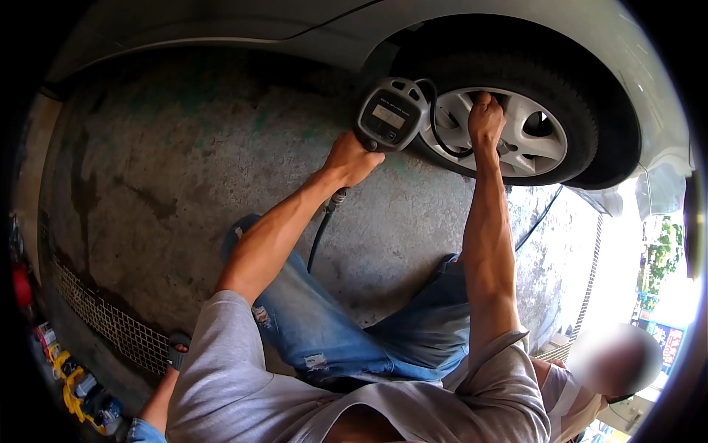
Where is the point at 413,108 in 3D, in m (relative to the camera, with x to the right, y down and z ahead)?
(0.084, -0.172, 0.289)

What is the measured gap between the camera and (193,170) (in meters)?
0.572

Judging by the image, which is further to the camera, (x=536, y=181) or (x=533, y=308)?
(x=533, y=308)

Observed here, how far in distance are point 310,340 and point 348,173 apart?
0.301 meters

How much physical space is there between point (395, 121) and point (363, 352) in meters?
0.414

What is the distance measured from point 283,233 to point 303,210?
48 millimetres

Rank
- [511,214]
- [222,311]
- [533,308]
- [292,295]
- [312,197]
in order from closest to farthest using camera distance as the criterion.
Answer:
1. [222,311]
2. [312,197]
3. [292,295]
4. [511,214]
5. [533,308]

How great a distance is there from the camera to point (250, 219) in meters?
0.397

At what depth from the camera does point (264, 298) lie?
0.365m

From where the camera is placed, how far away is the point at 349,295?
2.349ft

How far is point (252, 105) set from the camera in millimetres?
595

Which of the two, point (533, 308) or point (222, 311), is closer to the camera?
point (222, 311)

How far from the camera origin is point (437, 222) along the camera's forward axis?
30.15 inches

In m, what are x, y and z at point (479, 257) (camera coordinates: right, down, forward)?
(0.187, 0.045, 0.303)

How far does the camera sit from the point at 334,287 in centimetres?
70.1

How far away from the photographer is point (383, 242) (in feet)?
2.385

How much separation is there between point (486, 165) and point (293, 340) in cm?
45.6

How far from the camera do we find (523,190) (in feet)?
2.810

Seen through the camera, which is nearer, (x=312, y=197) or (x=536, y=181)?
(x=312, y=197)

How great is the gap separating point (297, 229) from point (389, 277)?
473 millimetres

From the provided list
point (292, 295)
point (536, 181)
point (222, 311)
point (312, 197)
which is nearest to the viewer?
point (222, 311)

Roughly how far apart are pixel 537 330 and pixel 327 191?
1536 millimetres

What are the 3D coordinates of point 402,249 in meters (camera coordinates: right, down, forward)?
(0.157, 0.072, 0.744)
